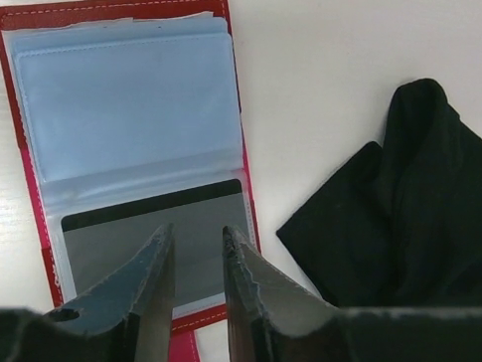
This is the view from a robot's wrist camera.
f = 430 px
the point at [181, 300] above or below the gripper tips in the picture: below
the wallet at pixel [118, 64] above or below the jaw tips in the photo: above
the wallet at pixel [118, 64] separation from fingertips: 0.084 m
